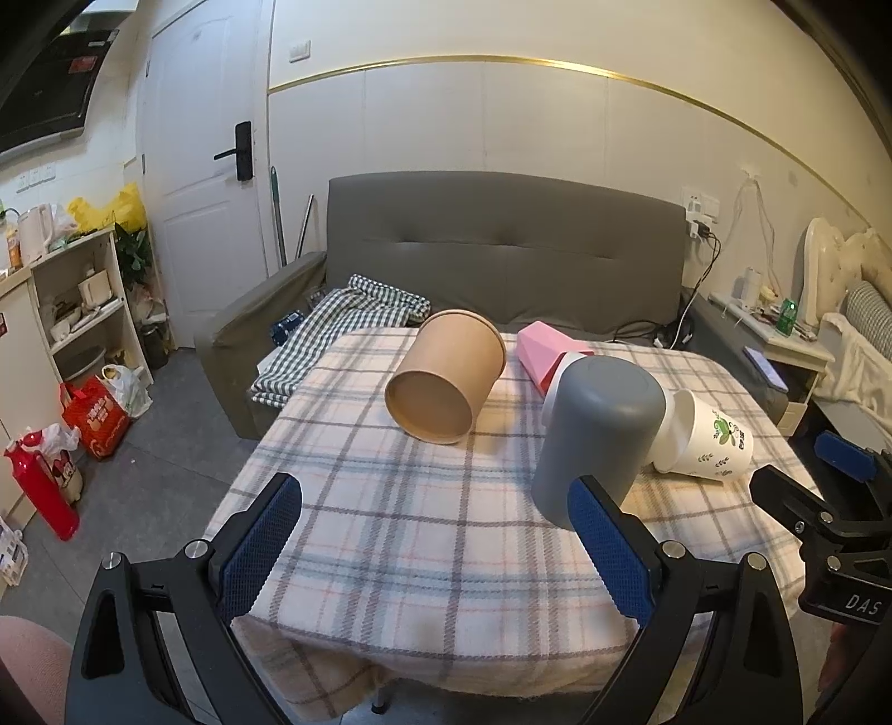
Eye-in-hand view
Operator: Edge to edge, how wide is the brown paper cup at (438, 391)?
Robot: 7.0 centimetres
Operator: Say which is more distant from the camera: the brown paper cup at (438, 391) or the pink carton.
Robot: The pink carton
Operator: What is the depth value of the white cup at (704, 444)?
Robot: 19.6 centimetres
Operator: How much length does the brown paper cup at (438, 391) have?
Robot: 11.6 centimetres
